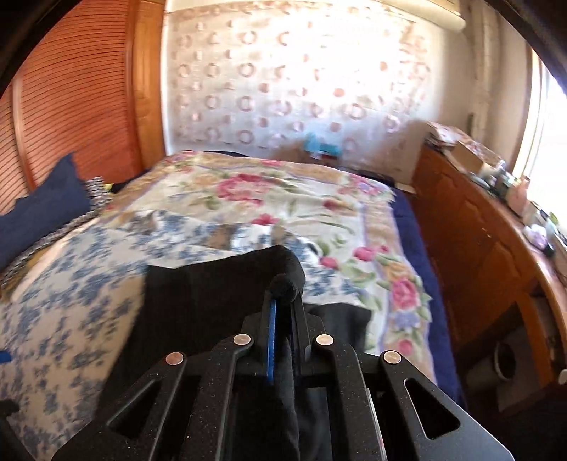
Input: Depth check: which is nearer the camera, point (172,122) or point (391,197)? Format: JSON
Output: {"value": "point (391,197)"}
Input: Next, the distance between the pink-flowered blanket at (284,192) and point (172,122). In millimeters, please. A rough figure will do. Format: JSON
Output: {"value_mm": 1636}
Input: Given point (406,327) and the pink-flowered blanket at (284,192), return the one farther from the camera. Format: JSON
Output: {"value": "pink-flowered blanket at (284,192)"}
Input: Depth to point (389,315), please. In millimeters, please. A rough figure will do. Format: JSON
Output: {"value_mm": 561}
